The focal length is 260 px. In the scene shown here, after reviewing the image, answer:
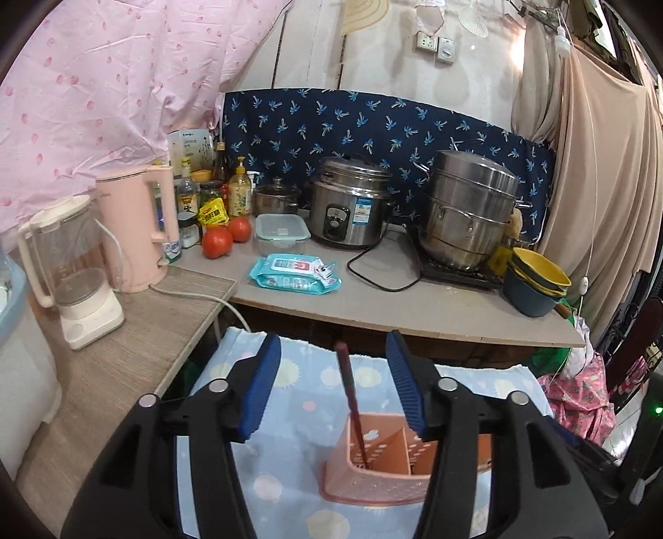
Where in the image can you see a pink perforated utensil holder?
(375, 469)

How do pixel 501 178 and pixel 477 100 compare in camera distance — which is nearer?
pixel 501 178

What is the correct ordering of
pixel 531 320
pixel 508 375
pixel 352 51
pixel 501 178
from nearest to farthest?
pixel 508 375 < pixel 501 178 < pixel 531 320 < pixel 352 51

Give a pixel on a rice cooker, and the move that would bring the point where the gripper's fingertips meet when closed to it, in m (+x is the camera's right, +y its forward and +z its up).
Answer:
(350,207), offset (0.052, 0.572, 0.207)

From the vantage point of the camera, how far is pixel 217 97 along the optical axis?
796mm

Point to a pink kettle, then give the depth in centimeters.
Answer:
(137, 224), 37.2 centimeters

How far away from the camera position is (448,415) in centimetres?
6.2

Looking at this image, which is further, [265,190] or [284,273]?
[265,190]

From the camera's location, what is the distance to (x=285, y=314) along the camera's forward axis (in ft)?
1.79

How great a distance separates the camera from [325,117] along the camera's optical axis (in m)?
0.84

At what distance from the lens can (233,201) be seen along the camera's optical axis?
2.676ft

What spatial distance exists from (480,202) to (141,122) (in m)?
0.96

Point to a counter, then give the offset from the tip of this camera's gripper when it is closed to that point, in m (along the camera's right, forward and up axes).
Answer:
(414, 307), offset (0.194, 0.442, -0.055)

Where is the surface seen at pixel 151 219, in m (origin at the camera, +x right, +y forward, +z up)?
(-0.355, 0.401, 0.097)

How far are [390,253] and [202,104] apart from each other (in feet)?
2.89

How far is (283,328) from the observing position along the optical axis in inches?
22.11

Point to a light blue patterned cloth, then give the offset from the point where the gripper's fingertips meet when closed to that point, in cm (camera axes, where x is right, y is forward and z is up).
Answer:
[298,382], offset (-5.2, 24.2, -14.3)

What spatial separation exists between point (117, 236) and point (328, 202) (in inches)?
21.66

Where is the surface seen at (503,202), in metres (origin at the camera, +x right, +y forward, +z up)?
(0.461, 0.557, 0.180)

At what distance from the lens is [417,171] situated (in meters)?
0.91

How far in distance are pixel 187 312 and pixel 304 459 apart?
1.036 ft

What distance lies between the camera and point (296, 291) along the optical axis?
1.827ft
